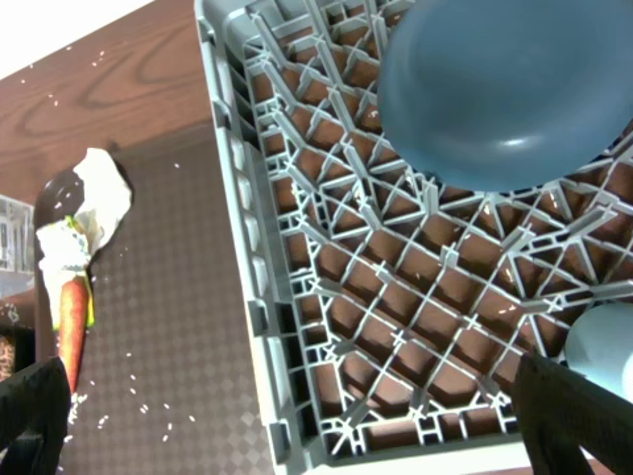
> need to line up on the large blue bowl at column 512, row 81, how much each way
In centimetres, please. Roughly is fine. Write numbers in words.
Right fifteen centimetres, up five centimetres
> Is the large blue bowl at column 512, row 81 still farther away than 10 centimetres along the line the tool tip is pointing? True or false?
True
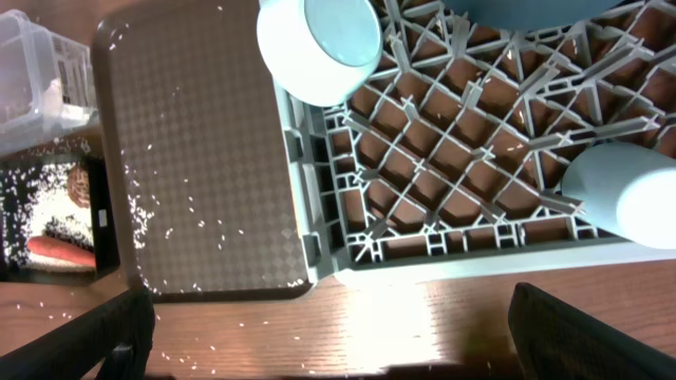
> need to line up on the white bowl at column 320, row 35, how much each way
In centimetres, please. Roughly is fine. Write numbers in words.
Left one centimetre, up seven centimetres
> Is the white bowl at column 320, row 35 still farther away than 10 centimetres along the line the tool tip is pointing? True or false?
True
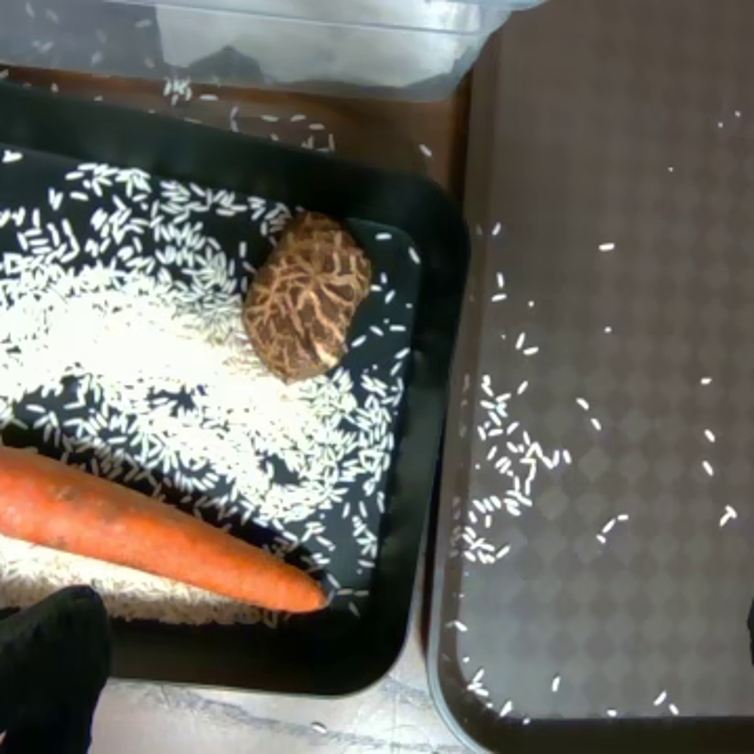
> need to line up on the black tray at column 327, row 652, how much each way
In centimetres, please. Roughly is fine. Write numbers in words.
Left four centimetres, down fourteen centimetres
> Is the black tray at column 327, row 652 still farther away than 5 centimetres along the line the tool tip is pointing? True or false?
True
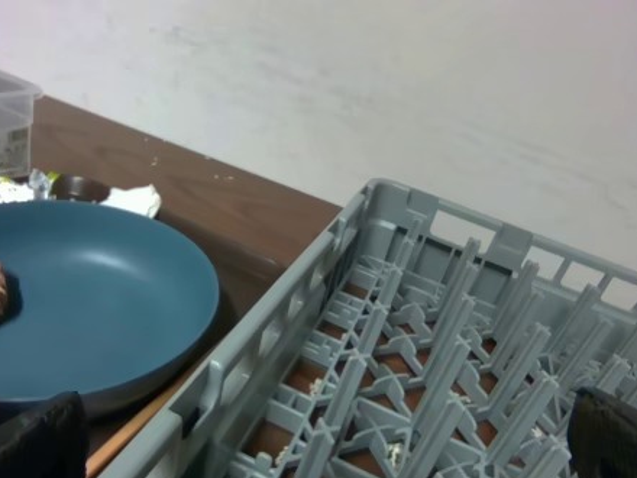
> Is the large blue bowl at column 113, row 281 still farther away than 10 centimetres along the line the tool tip is pointing? True or false?
True
